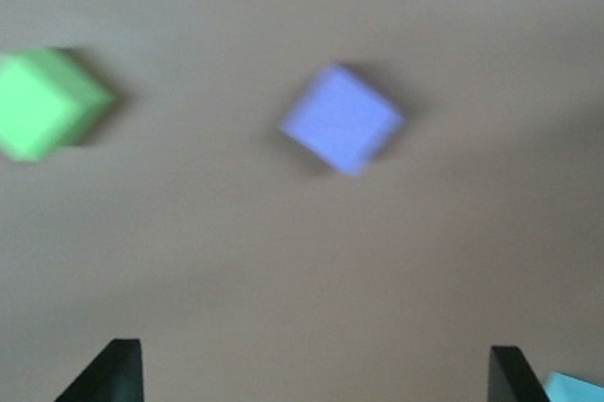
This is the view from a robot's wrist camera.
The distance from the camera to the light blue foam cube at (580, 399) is 19.8 inches.
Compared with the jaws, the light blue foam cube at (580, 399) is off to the right.
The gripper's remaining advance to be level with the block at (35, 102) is 10.5 inches.
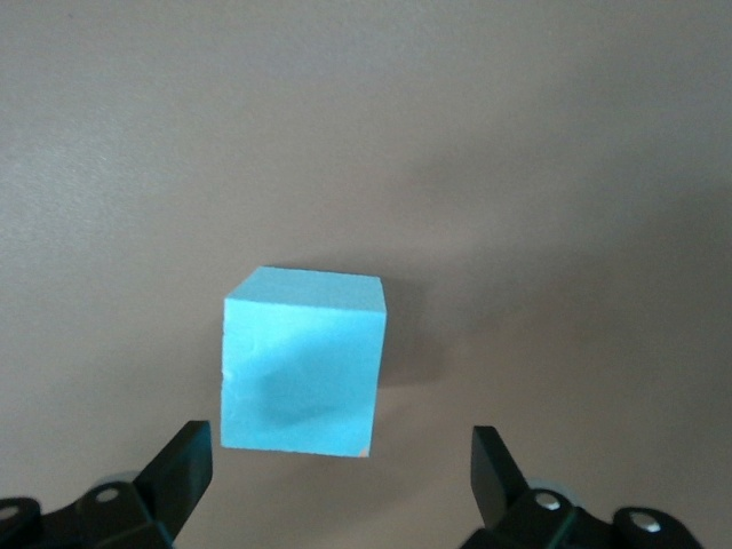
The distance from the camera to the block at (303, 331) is 6.3 inches.
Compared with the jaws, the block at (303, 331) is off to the left.
